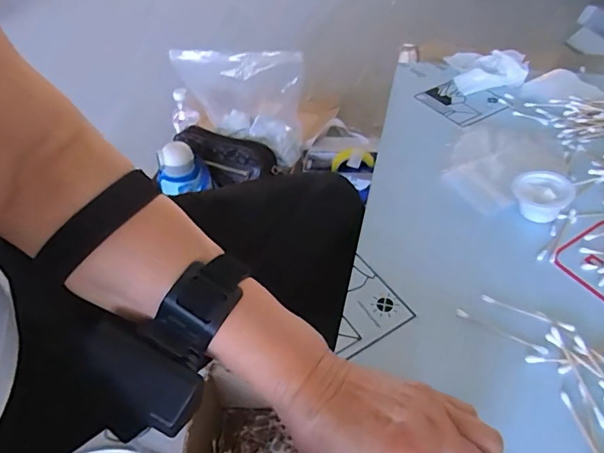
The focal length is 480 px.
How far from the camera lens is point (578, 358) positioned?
1.130 feet

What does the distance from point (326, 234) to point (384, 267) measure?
0.082m

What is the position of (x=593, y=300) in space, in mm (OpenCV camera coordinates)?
(241, 61, 381)

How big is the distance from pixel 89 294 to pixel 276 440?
1.749 feet

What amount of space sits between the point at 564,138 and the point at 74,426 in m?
0.551

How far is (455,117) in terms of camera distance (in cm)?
58.4

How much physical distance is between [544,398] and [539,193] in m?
0.195

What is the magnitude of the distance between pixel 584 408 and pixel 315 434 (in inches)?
7.76

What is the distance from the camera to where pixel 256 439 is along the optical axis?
2.475 ft

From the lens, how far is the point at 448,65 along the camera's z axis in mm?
665

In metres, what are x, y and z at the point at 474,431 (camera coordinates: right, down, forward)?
(0.098, 0.117, 0.269)

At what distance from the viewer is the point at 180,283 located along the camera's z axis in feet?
0.899

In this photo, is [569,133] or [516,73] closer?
[569,133]

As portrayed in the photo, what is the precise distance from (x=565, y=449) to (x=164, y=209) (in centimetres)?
30.2

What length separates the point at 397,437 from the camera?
24.6 centimetres

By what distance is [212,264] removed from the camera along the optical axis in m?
0.289

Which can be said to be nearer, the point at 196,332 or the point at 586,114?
the point at 196,332

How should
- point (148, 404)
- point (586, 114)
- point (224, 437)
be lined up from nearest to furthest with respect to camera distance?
point (148, 404)
point (586, 114)
point (224, 437)

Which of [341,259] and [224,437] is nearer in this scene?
[341,259]

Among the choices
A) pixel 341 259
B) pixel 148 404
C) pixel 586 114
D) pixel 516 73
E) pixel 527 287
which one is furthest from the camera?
pixel 516 73

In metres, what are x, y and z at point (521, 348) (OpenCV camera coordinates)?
(0.168, 0.093, 0.358)

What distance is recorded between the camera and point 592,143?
50.4 cm

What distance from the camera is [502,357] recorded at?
0.357m
